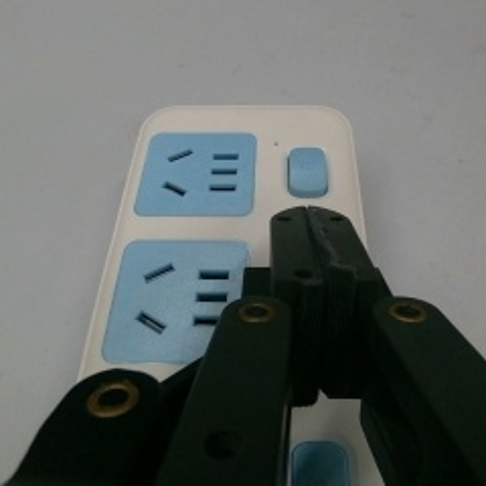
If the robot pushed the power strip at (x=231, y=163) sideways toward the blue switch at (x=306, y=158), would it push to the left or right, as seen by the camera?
right
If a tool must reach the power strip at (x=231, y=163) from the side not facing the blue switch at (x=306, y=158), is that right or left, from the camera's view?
left
